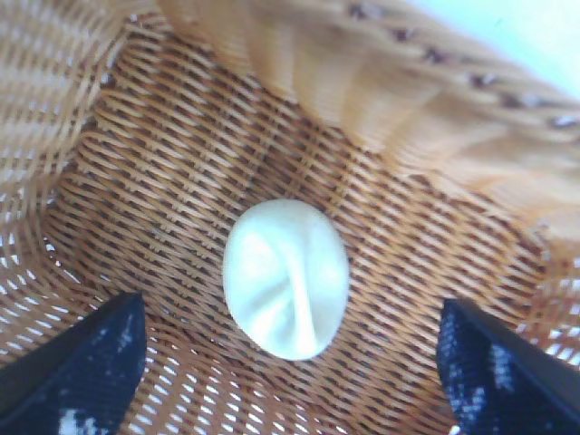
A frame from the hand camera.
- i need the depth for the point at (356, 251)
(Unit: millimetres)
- Approximately 208 millimetres
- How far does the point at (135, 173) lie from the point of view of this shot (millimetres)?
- Approximately 204 millimetres
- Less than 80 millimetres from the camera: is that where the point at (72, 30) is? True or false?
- False
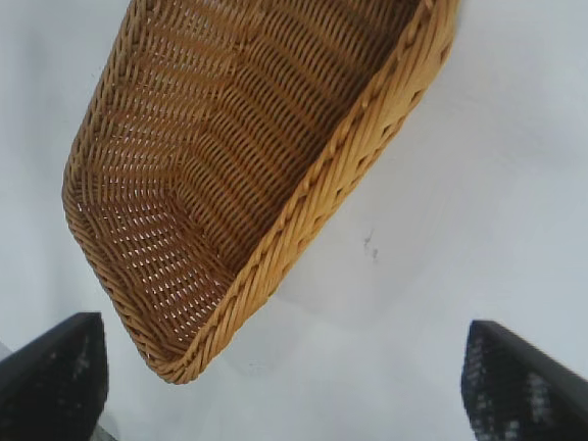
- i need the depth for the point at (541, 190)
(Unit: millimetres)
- Approximately 246 millimetres
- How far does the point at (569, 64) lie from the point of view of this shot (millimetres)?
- Approximately 238 millimetres
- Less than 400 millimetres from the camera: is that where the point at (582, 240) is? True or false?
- True
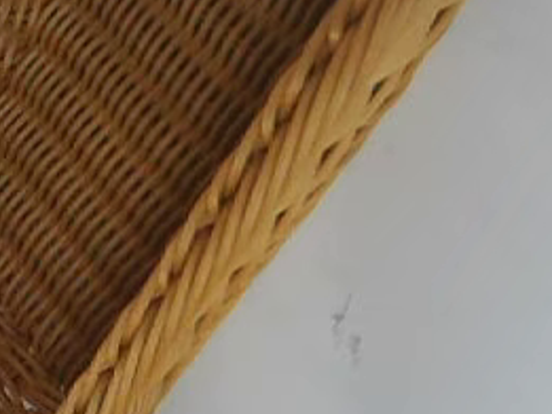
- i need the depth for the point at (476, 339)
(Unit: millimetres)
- Approximately 280 millimetres
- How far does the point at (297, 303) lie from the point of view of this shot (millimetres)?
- Approximately 311 millimetres
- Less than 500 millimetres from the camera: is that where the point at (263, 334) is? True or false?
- True
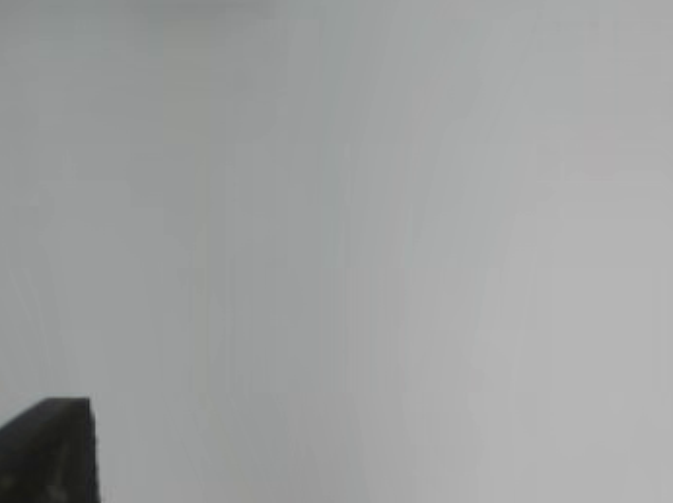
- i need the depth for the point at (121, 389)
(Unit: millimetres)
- Approximately 310 millimetres
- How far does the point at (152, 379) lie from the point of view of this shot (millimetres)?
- Approximately 309 millimetres
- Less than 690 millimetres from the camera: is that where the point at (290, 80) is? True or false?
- True
